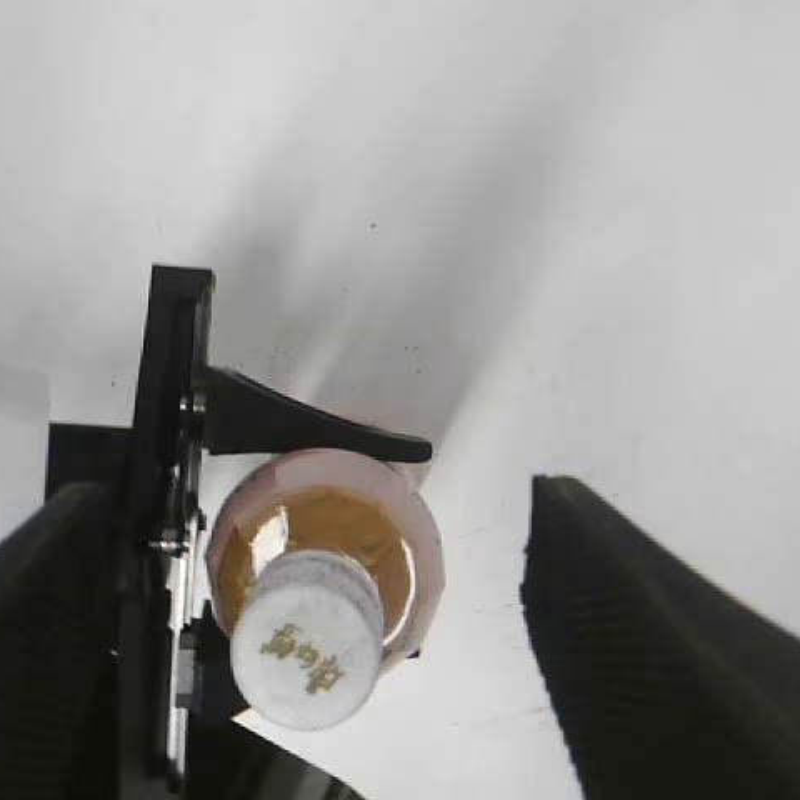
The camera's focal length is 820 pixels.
- What's the forward offset of the white cap from the fingertips along the tool axis?
- 21 mm
- Along the hand's own axes, what displacement gets it to the bottle?
Options: right by 10 mm, then down by 35 mm, then forward by 29 mm | right by 10 mm, then up by 35 mm, then forward by 29 mm
- right by 10 mm, then down by 35 mm, then forward by 29 mm
- how to center the jaws on the white cap? left or right, up or down, how much
Options: left by 2 mm, then down by 37 mm | left by 2 mm, then up by 37 mm
- left by 2 mm, then down by 37 mm
